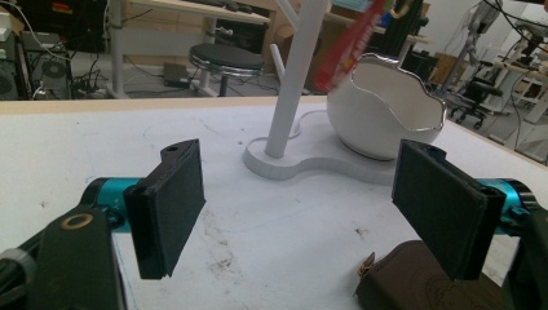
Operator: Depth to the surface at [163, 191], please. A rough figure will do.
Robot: 0.07 metres
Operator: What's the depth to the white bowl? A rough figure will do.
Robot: 0.28 metres
